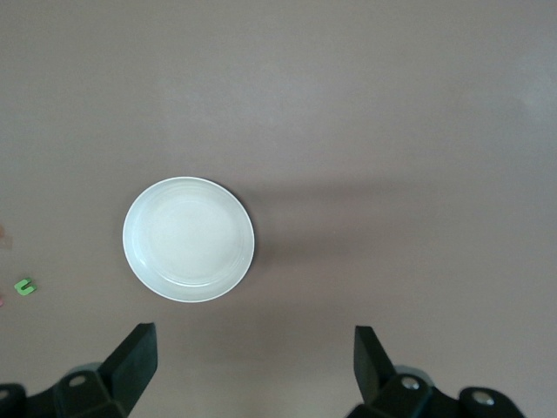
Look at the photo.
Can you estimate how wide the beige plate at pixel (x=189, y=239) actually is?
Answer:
About 19.8 centimetres
